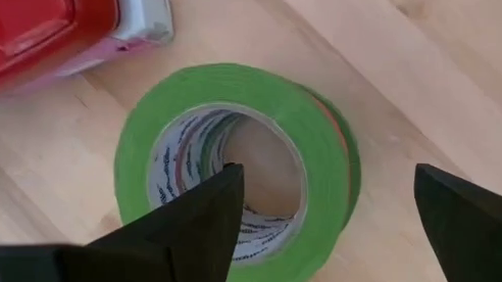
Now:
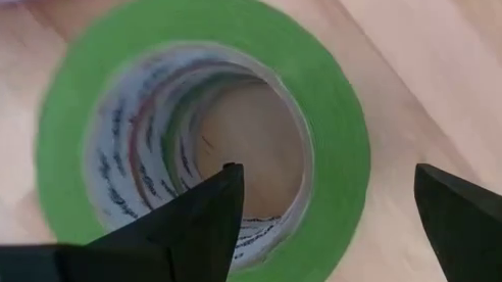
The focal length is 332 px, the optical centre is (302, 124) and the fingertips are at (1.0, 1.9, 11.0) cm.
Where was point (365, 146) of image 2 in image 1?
[345, 163]
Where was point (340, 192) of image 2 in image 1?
[327, 198]
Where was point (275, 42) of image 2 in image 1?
[267, 96]
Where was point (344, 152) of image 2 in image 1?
[326, 169]
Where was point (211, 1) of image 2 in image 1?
[219, 75]
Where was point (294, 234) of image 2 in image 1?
[300, 231]
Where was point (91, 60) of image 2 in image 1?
[144, 126]
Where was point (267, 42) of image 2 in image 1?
[262, 97]
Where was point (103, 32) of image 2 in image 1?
[150, 106]
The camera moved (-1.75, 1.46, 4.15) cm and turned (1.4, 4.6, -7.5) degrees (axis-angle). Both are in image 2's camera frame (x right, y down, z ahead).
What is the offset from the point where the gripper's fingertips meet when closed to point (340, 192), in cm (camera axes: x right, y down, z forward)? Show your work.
Same point in image 1: (327, 198)
Lens distortion: small
With the camera's turn undone = (327, 198) rotated by (-1.4, -4.6, 7.5) degrees = (290, 207)
Disparity in x = 290 − 340 = -50 px
Pixels from centre = 290 − 302 = -12 px
Depth = (focal length × move right − pixels from centre × move ahead) / disparity = (332 × (-1.75) − (-12) × 4.15) / (-50) = (-581 − (-49.8)) / (-50) = -531.2 / (-50) = 10.6 cm
Right of the camera = (x − centre x) × depth / focal length = (340 − 302) × 10.6 / 332 = 1.2 cm
Down from the camera = (y − centre y) × depth / focal length = (192 − 124) × 10.6 / 332 = 2.2 cm
Offset = (right, down, depth) − fingertips = (1.2, 2.2, 10.6) − (1.0, 1.9, 11.0) = (0.2, 0.3, -0.4) cm
If I closed now, would that point be between the fingertips? yes
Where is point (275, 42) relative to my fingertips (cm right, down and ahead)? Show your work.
Same point in image 1: (267, 96)
Lens distortion: small
With the camera's turn undone = (267, 96) rotated by (-1.4, -4.6, 7.5) degrees = (243, 98)
Disparity in y = 98 − 42 = 56 px
Pixels from centre = 98 − 124 = -26 px
Depth = (focal length × move down − pixels from centre × move ahead) / disparity = (332 × 1.46 − (-26) × 4.15) / 56 = (484.72 − (-107.9)) / 56 = 592.62 / 56 = 10.6 cm
Right of the camera = (x − centre x) × depth / focal length = (275 − 302) × 10.6 / 332 = -0.9 cm
Down from the camera = (y − centre y) × depth / focal length = (42 − 124) × 10.6 / 332 = -2.6 cm
Offset = (right, down, depth) − fingertips = (-0.9, -2.6, 10.6) − (1.0, 1.9, 11.0) = (-1.9, -4.5, -0.4) cm
If I closed now, would that point be between the fingertips? no
